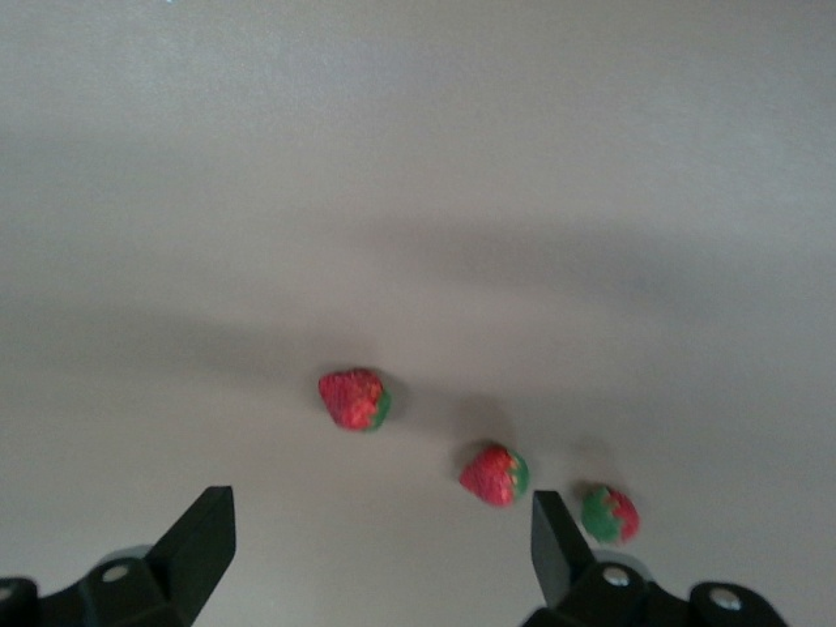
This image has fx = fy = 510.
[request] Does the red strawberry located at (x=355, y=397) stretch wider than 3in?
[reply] no
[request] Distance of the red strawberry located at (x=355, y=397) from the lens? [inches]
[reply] 10.1
